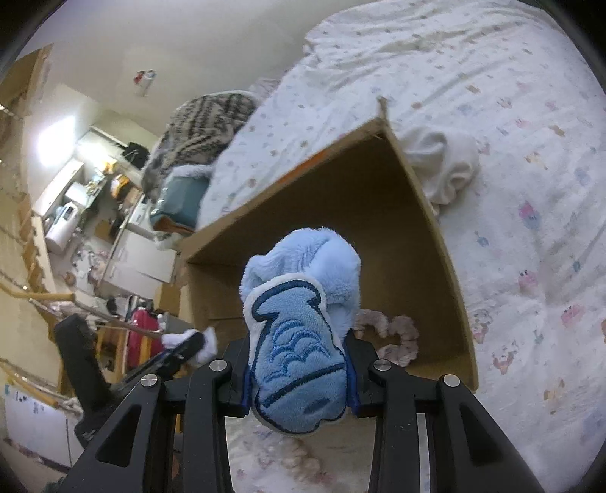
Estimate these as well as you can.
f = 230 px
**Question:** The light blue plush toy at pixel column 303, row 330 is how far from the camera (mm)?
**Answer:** 83 mm

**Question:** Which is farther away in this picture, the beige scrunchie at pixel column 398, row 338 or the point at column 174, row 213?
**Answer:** The point at column 174, row 213

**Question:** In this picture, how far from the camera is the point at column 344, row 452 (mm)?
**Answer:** 191 mm

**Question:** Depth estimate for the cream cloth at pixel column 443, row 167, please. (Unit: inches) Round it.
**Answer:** 8 in

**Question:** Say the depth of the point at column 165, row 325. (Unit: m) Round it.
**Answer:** 1.45 m

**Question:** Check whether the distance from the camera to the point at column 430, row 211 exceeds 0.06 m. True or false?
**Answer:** True

